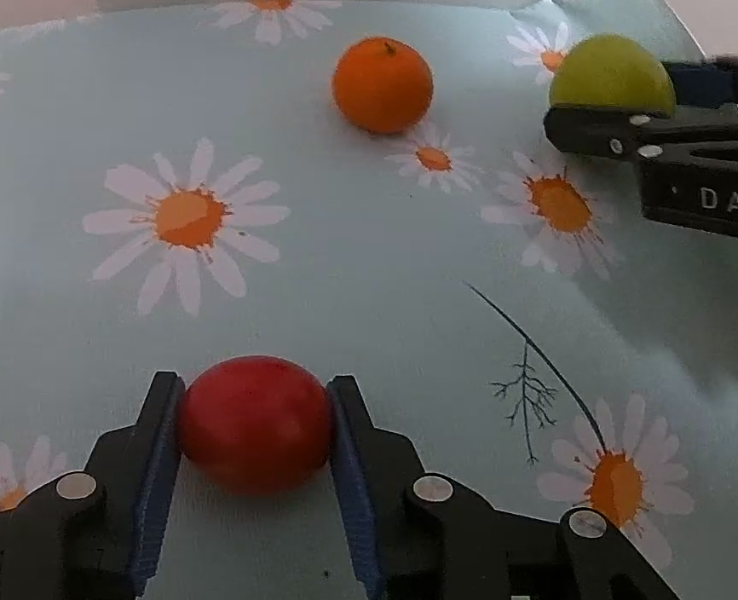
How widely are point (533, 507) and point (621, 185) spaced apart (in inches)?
5.43

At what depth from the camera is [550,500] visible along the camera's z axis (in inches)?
5.16

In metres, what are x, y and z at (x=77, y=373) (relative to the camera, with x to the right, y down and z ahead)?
(-0.075, 0.021, 0.121)

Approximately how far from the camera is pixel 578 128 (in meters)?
0.17

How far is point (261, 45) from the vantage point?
198 mm

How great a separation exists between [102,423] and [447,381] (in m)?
0.09

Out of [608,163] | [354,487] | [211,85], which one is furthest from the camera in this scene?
[608,163]

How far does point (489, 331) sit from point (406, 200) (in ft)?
0.17

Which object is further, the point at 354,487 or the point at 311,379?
the point at 311,379

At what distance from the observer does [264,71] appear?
0.624 feet

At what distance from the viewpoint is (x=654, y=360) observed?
0.526 ft

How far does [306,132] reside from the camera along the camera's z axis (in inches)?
7.03

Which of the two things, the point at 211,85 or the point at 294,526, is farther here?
the point at 211,85

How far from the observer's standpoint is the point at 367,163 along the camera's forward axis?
0.580 feet

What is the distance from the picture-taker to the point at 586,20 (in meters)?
0.23

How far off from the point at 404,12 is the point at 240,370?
0.662 ft

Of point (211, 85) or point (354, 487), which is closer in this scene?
point (354, 487)

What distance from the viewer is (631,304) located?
17.0 centimetres

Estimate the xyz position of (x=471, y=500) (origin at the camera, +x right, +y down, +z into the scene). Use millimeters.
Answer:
(17, 31, 77)

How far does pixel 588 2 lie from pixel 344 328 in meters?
0.22

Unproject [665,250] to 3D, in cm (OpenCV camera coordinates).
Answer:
(12.2, -1.7, 18.8)

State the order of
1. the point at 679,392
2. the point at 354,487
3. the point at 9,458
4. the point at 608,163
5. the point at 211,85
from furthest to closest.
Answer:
1. the point at 608,163
2. the point at 211,85
3. the point at 679,392
4. the point at 9,458
5. the point at 354,487

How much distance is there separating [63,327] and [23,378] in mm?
19
